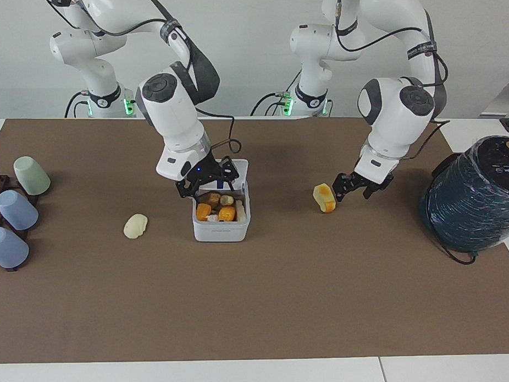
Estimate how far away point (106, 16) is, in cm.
70.7
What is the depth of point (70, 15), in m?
0.97
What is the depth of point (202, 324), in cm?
82.3
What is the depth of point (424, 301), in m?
0.87
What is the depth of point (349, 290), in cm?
87.9
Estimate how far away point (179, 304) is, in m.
0.85
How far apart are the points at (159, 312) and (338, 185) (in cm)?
55.2
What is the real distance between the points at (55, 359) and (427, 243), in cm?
102.3
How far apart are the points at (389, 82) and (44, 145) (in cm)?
104.6
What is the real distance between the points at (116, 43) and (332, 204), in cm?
87.6
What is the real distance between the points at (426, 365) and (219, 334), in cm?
48.8
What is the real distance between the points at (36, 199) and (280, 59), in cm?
137.4
